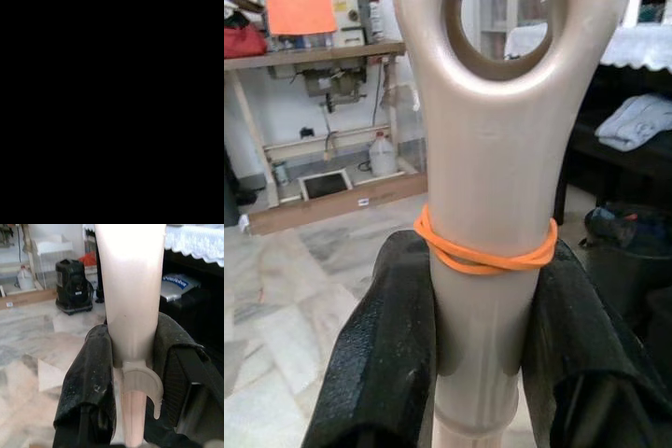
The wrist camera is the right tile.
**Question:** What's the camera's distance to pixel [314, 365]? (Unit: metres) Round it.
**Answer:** 1.03 m.

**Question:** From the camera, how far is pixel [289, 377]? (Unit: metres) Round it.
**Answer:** 1.00 m.

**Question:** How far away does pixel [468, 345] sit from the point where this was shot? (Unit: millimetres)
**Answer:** 74 mm.

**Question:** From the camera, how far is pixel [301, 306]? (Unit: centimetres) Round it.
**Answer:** 123 cm.

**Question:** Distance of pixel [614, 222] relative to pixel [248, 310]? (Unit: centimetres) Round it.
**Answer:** 116 cm.

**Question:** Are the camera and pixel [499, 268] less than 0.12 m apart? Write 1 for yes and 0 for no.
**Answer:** 1

